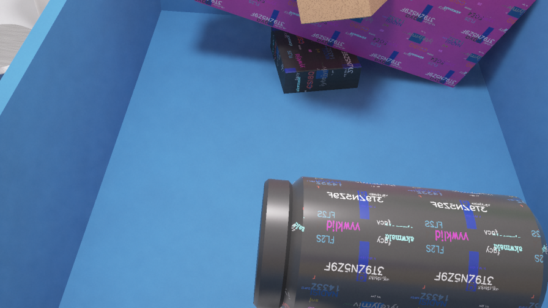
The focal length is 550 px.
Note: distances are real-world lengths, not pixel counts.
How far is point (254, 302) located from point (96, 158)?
24.0cm

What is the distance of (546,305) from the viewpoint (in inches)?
16.53

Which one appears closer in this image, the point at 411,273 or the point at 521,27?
the point at 411,273

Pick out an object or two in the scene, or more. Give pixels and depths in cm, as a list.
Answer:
- box [312, 64]: 56.5 cm
- jar [396, 247]: 26.4 cm

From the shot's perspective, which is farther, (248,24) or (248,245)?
(248,24)

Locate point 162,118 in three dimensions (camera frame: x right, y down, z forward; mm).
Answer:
(-110, -35, 541)

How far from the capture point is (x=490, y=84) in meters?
0.590

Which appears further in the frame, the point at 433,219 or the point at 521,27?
the point at 521,27

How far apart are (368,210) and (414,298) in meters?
0.048

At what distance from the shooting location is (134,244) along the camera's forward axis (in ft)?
1.443

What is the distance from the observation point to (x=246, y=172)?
0.498 m

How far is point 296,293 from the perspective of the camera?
0.267 meters

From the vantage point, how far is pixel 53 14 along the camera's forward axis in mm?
363

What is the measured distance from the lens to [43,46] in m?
0.344

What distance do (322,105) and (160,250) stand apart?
23.0 centimetres

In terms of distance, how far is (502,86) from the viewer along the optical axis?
558 mm

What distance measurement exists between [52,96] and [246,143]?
20.3cm

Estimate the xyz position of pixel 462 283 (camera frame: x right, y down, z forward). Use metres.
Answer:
(0.091, 0.063, 0.264)
